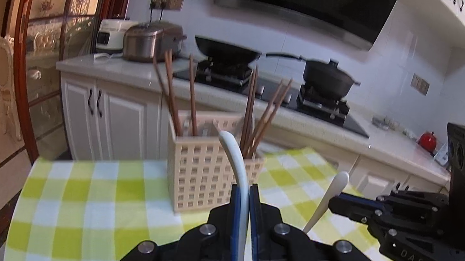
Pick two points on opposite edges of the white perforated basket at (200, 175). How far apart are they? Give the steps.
Physical span: about 16.4 cm
Edges: (202, 210), (206, 111)
Span in pixels = sqrt((206 - 202)^2 + (210 - 111)^2) = 99 px
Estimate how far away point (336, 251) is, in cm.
6.3
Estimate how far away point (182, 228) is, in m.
0.279
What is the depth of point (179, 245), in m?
0.069
